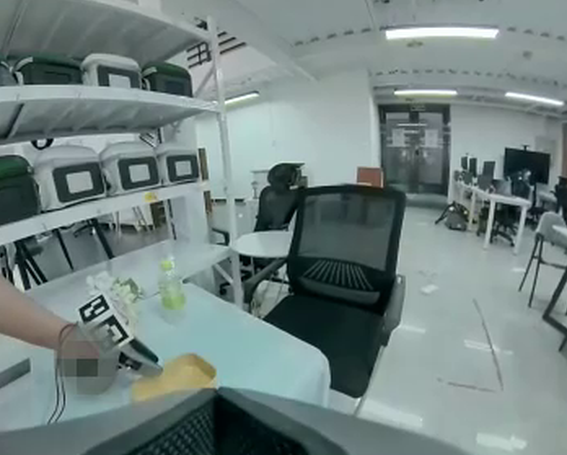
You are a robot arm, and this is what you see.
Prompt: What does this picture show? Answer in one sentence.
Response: It shows a bright office-like room where a person's arm reaches over a covered table holding a handheld device with black and white square markers, next to a black mesh chair.

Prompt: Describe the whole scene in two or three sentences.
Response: A table with a pale cover stands at the left, with a bottle, some white flowers and a yellowish tray on it, and an arm reaches in holding a device with black and white markers. Behind it are white metal shelves holding green and white boxes, and black office chairs stand nearby. Further back, the white room has a shiny floor, dark glass doors and desks with monitors on the right.

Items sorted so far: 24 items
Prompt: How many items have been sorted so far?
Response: So far, 24 items have been sorted.

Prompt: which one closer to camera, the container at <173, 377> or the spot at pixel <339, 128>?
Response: container at <173, 377>

